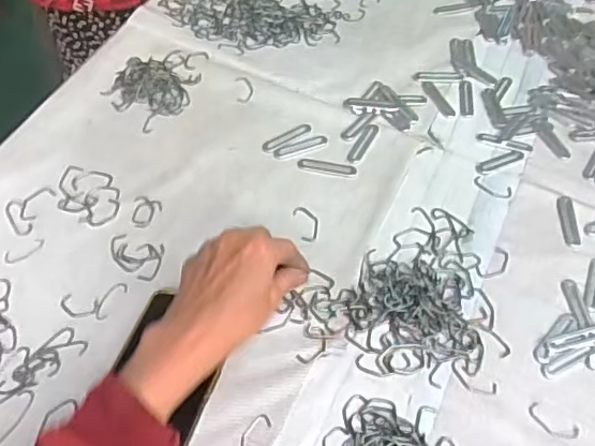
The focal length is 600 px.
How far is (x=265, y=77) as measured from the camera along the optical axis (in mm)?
676

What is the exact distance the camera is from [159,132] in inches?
24.32

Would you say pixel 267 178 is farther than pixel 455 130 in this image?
No

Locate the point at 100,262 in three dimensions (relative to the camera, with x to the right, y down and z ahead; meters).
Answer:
(-0.173, 0.034, 0.524)

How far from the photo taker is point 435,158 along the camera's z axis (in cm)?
62.8

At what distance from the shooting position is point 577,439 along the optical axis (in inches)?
18.55

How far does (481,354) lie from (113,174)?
375mm

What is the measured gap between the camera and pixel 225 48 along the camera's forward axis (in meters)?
0.702

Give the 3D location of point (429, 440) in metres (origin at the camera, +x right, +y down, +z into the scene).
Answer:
(0.100, 0.164, 0.456)

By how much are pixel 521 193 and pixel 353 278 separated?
0.208m

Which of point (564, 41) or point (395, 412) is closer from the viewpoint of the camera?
point (395, 412)

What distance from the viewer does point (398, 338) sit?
504mm

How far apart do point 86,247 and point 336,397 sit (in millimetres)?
254

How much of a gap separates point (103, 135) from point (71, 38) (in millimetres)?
491

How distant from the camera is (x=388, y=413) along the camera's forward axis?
46.4cm

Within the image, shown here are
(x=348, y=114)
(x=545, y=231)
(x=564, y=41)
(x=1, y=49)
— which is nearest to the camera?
(x=545, y=231)

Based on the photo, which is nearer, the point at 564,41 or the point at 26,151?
the point at 26,151

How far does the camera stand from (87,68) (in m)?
0.658

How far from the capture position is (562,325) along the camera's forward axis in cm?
52.4

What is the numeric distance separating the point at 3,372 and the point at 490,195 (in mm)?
467

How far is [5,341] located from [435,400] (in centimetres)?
34.3

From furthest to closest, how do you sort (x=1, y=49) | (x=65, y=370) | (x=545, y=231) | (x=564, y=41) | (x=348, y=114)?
(x=1, y=49) → (x=564, y=41) → (x=348, y=114) → (x=545, y=231) → (x=65, y=370)

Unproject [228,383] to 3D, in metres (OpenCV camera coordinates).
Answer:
(-0.054, 0.125, 0.469)
